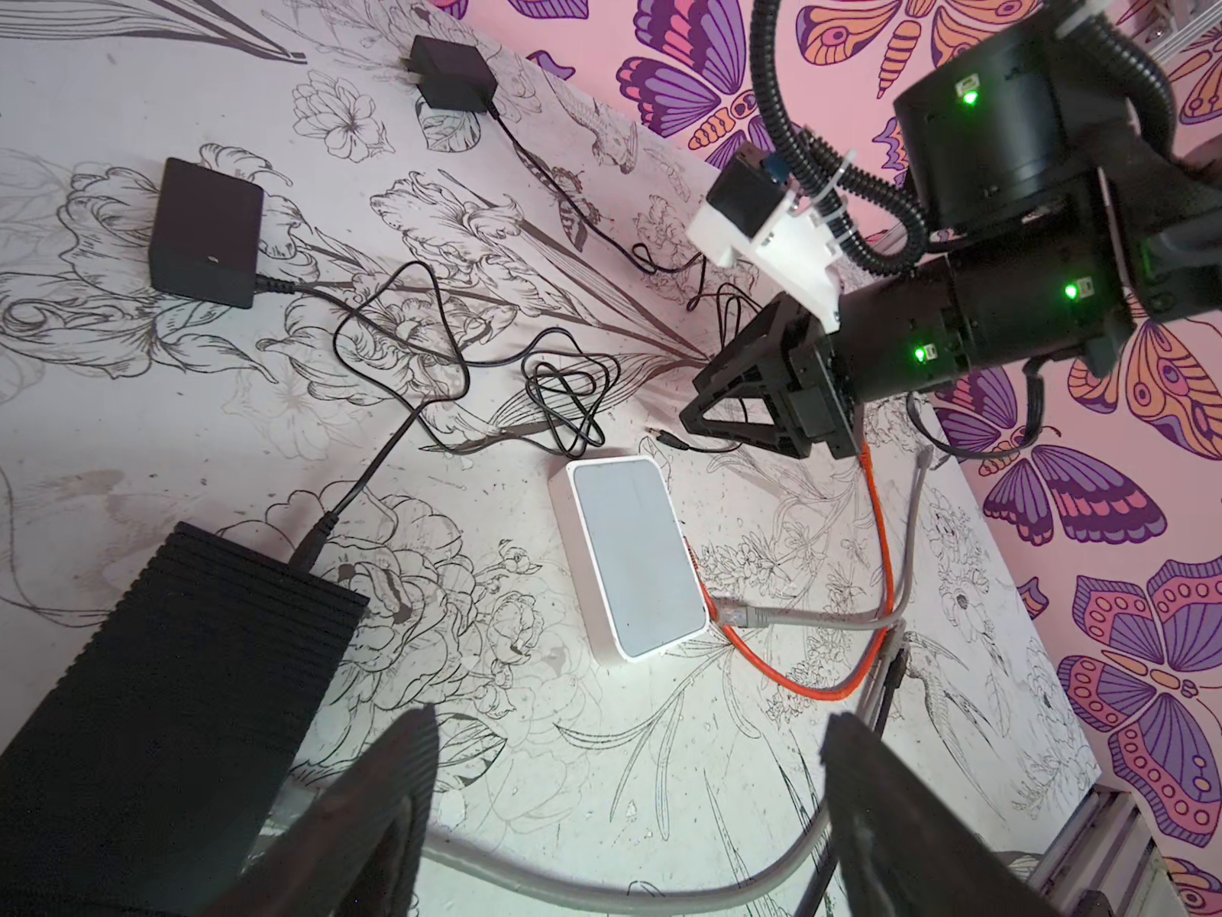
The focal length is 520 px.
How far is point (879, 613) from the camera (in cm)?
44.4
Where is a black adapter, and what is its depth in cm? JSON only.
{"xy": [202, 230], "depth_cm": 21.4}
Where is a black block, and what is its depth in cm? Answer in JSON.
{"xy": [124, 698], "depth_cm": 14.9}
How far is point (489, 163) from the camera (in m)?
0.38
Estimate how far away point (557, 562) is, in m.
0.28
